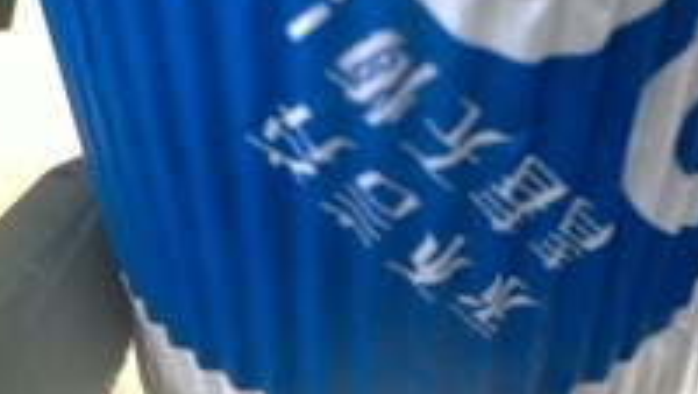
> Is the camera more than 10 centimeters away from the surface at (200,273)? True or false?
False.
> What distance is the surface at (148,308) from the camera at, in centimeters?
It's roughly 7.2 centimeters from the lens.
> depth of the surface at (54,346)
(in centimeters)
Somewhere near 7.1 centimeters.
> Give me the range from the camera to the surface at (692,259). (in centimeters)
Roughly 6.7 centimeters from the viewpoint.
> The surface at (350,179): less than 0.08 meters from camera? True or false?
True.
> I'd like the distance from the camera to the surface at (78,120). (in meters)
About 0.066 meters.
